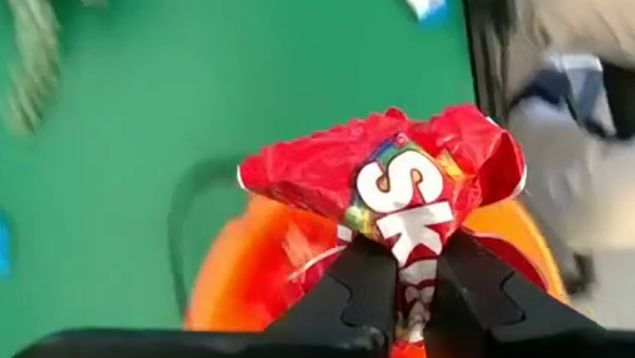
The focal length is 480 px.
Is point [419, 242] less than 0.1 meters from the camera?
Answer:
Yes.
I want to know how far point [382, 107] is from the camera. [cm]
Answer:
About 37.3 centimeters.
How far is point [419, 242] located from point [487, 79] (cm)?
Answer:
I'd say 34.6 centimeters.
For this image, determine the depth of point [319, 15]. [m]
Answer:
0.374 meters.
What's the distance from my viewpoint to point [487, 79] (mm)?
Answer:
393 millimeters from the camera.
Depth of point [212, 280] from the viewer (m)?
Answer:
Estimated at 0.206 meters.
